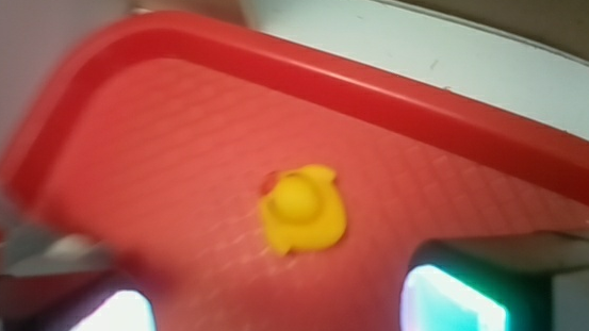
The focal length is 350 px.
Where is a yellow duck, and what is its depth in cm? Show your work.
Pixel: (303, 213)
Endpoints: (292, 170), (312, 250)
Size in the image = sqrt((312 - 292)**2 + (250 - 170)**2) = 82 px
Physical size ~ 3.2 cm
Depth = focal length * physical size / size in the image = 350 * 3.2 / 82 = 13.7 cm
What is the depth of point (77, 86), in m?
0.168
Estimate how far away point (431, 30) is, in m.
0.169
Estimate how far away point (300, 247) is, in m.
0.135
